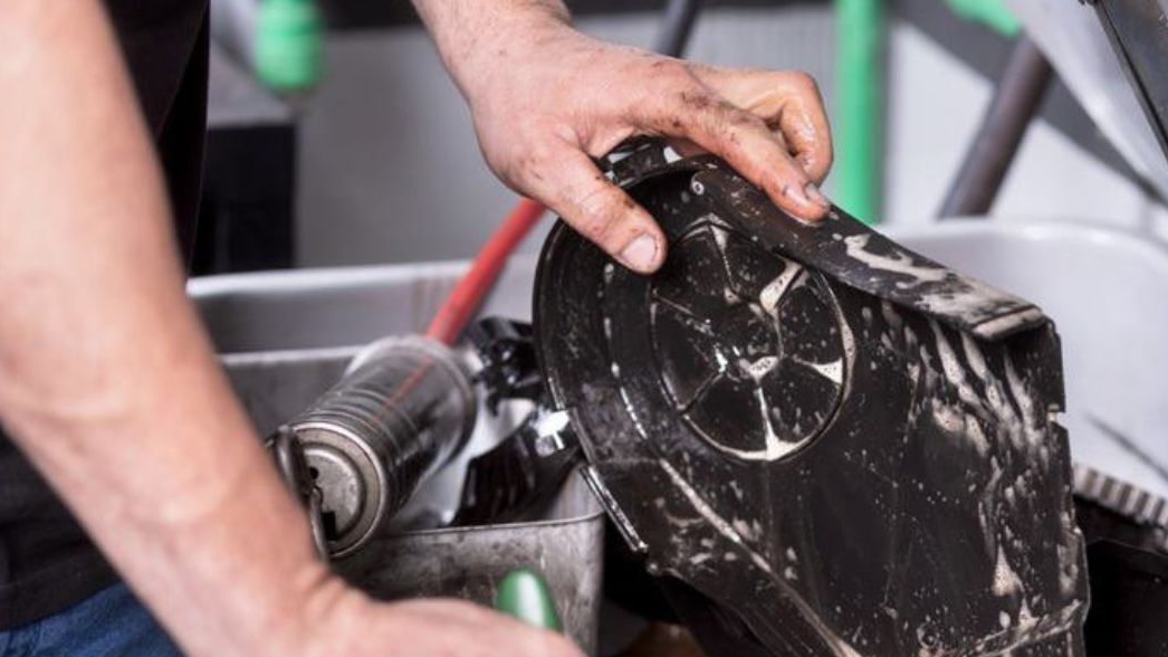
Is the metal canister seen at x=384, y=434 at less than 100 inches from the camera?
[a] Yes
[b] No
a
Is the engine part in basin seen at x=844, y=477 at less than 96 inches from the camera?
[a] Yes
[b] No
a
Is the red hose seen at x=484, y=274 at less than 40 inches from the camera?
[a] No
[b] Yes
a
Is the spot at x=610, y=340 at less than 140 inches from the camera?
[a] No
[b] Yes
b
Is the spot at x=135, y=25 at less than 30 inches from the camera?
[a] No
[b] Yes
a
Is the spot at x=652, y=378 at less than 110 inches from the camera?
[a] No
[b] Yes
b
